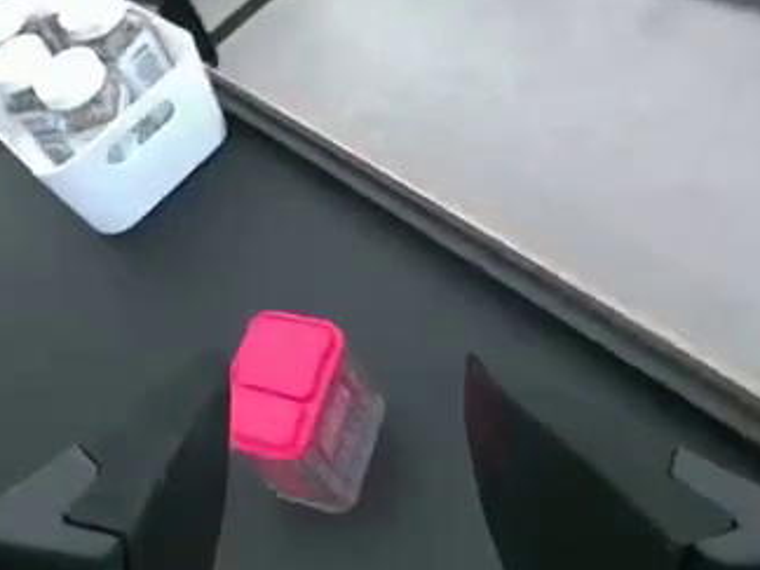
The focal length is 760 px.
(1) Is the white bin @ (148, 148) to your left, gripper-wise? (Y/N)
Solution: Y
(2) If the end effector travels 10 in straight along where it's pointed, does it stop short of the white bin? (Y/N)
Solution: Y
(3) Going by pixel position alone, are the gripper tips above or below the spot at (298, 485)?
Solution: above
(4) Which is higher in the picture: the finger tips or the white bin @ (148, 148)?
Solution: the white bin @ (148, 148)
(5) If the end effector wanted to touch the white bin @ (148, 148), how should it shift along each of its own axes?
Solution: left 4.0 in / down 2.4 in / forward 16.0 in
